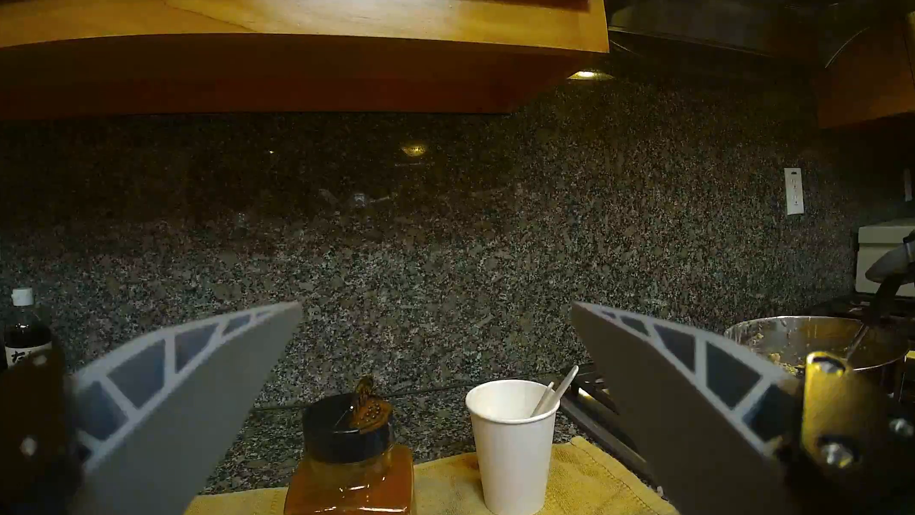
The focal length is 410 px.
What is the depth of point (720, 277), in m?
0.818
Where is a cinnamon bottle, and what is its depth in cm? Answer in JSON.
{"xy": [349, 514], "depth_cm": 21.1}
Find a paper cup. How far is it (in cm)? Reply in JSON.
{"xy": [512, 441], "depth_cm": 34.2}
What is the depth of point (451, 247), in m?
0.682
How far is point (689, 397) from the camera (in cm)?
6.7
